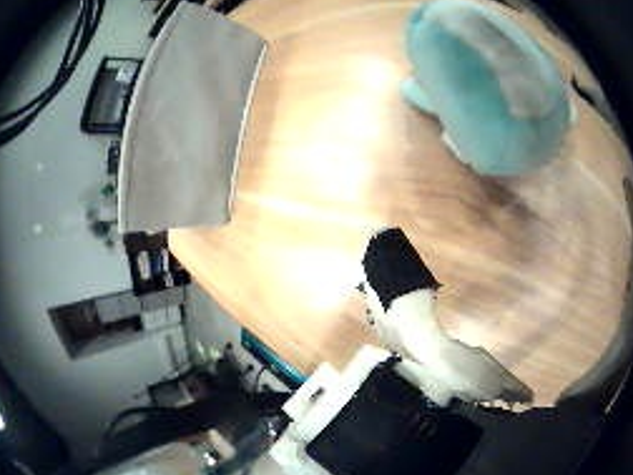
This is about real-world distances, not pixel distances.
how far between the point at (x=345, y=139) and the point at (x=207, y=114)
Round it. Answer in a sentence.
The direct distance between the point at (x=345, y=139) and the point at (x=207, y=114) works out to 18 centimetres.
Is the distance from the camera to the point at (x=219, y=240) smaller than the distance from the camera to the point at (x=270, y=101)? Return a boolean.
False
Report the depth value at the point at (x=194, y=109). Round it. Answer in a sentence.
Seen from the camera, the point at (x=194, y=109) lies at a depth of 18 centimetres.
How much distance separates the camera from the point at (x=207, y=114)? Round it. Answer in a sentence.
Along the camera's viewing axis, the point at (x=207, y=114) is 20 centimetres out.
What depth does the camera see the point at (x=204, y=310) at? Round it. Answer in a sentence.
The point at (x=204, y=310) sits 208 centimetres from the camera.
